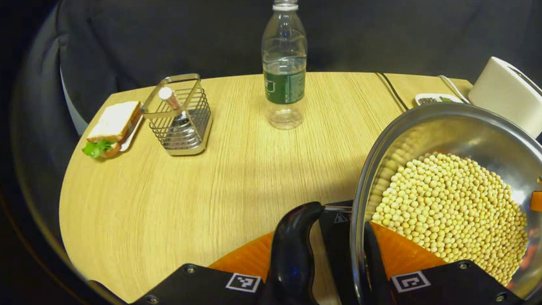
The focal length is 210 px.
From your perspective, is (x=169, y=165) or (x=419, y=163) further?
(x=169, y=165)

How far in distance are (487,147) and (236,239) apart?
12.68 inches

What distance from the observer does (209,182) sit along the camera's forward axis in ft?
0.900

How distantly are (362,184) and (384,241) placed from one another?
0.148ft

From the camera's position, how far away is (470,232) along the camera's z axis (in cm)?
11.7

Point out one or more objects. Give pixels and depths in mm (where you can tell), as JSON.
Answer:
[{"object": "wire basket", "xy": [180, 117]}, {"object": "water bottle", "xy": [284, 62]}, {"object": "plate", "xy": [129, 138]}, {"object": "steel pot", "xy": [492, 139], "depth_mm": 134}]

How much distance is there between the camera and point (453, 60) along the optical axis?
365 mm

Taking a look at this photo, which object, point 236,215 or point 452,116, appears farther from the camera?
point 236,215

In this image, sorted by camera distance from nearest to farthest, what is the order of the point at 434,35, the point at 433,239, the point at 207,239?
the point at 433,239, the point at 207,239, the point at 434,35

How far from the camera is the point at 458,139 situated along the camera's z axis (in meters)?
0.161

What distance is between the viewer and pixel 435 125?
15.3 centimetres

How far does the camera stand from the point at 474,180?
14.6cm

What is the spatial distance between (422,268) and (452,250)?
11.4 centimetres

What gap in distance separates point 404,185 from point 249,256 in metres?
0.154

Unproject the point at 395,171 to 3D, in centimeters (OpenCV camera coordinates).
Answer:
(11.8, 2.4, 17.3)

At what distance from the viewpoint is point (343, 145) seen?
292 mm

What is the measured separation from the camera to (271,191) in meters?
0.259

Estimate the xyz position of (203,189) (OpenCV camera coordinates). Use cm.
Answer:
(-9.3, 5.7, 26.8)
